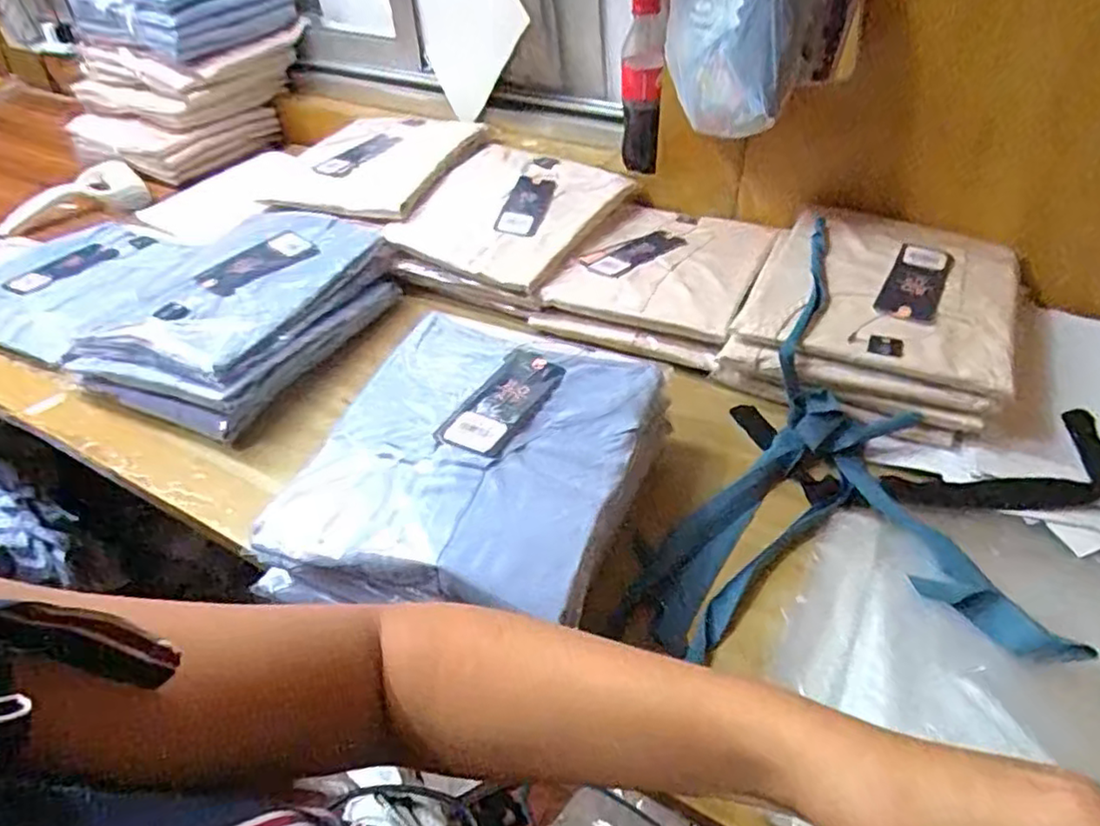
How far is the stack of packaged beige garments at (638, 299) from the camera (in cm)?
72.6
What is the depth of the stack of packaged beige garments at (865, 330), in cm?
63.0
